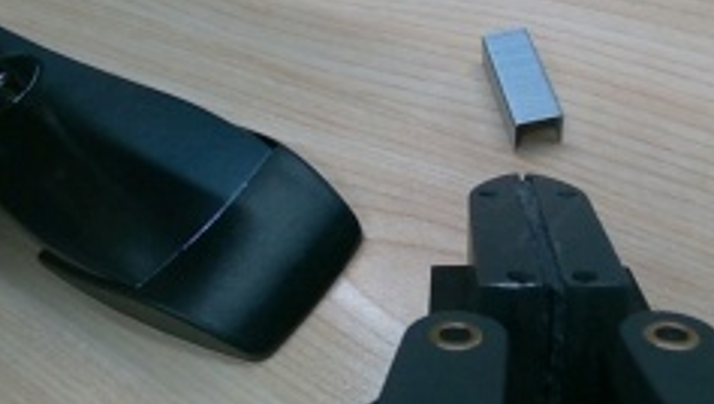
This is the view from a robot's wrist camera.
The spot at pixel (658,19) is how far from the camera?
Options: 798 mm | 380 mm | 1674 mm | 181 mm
181 mm
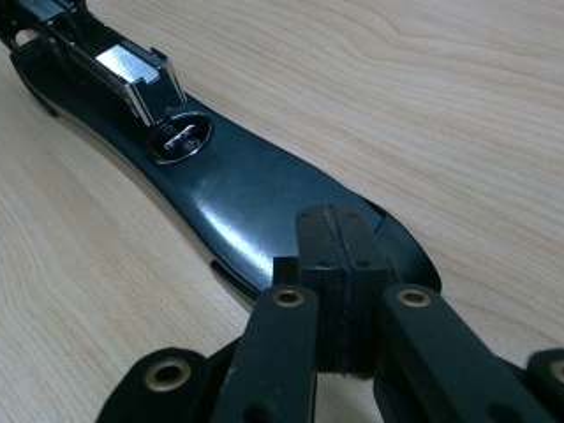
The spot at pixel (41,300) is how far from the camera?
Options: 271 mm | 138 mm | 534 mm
138 mm
